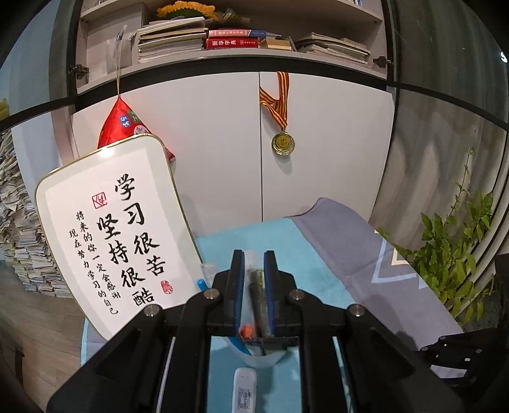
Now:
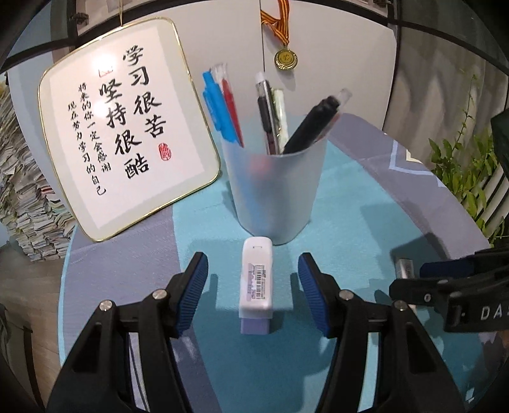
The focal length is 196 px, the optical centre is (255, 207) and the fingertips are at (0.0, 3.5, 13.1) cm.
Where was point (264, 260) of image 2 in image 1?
[249, 386]
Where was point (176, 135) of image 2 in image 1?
[175, 273]
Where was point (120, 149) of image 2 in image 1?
[127, 283]
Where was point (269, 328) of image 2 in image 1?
out of view
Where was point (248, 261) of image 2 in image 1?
[238, 385]
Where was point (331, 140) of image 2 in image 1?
[315, 247]
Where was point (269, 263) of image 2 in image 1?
[253, 388]
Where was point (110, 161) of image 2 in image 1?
[119, 291]
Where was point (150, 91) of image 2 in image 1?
[147, 232]
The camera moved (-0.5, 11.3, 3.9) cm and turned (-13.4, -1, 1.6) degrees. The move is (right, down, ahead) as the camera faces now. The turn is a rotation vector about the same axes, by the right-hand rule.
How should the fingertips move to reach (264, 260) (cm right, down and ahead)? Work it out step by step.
Match in image 1: (249, 386)
Lens distortion: too large to triangulate
Depth by eye ≈ 14.5 cm
Right of the camera ≈ 0.7 cm
Down from the camera ≈ 4.1 cm
From the fingertips = (right, down, depth) − fingertips = (0.7, 4.1, 14.5) − (0.0, 3.5, 13.1) = (0.7, 0.6, 1.4) cm
If I closed now, would that point be between the fingertips? maybe
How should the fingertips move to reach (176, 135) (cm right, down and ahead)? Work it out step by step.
Match in image 1: (175, 273)
Lens distortion: too large to triangulate
Depth by eye ≈ 19.5 cm
Right of the camera ≈ -8.8 cm
Down from the camera ≈ -8.1 cm
From the fingertips = (right, down, depth) − fingertips = (-8.8, -8.1, 19.5) − (0.0, 3.5, 13.1) = (-8.8, -11.6, 6.4) cm
If I closed now, would that point be between the fingertips? no
